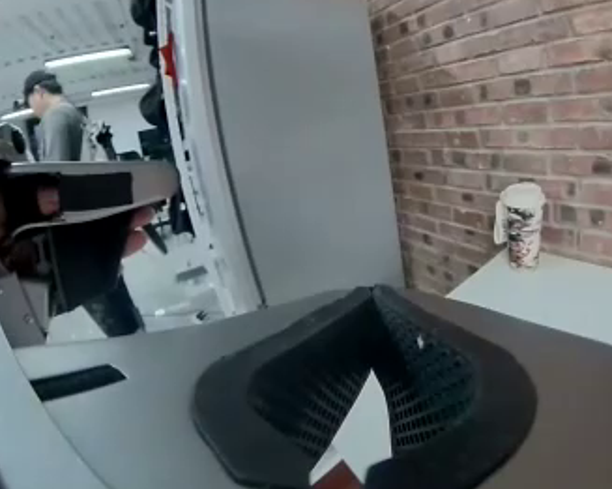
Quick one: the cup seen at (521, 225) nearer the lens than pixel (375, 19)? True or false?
true
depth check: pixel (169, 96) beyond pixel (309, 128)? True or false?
true
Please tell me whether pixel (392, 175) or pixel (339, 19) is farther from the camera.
pixel (392, 175)
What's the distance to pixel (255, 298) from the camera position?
around 76.2 centimeters
